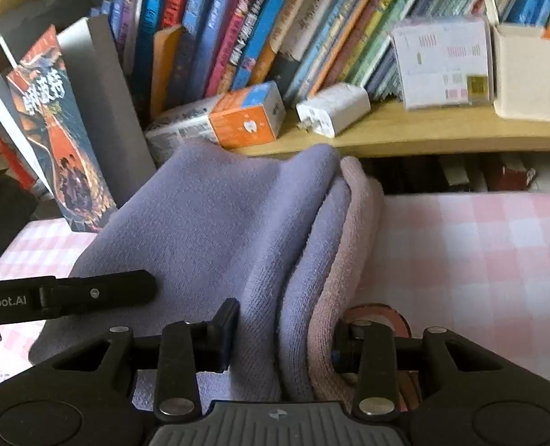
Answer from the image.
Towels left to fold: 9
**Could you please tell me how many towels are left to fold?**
9 towels left

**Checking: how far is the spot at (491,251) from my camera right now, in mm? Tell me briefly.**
Roughly 193 mm from the viewpoint.

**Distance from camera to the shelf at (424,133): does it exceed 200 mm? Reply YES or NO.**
YES

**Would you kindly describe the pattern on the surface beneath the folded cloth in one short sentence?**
It has a pale pink and white checked pattern.

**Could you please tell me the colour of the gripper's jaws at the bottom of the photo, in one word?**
Black

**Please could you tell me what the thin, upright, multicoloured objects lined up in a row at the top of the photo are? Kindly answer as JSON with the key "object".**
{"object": "books"}

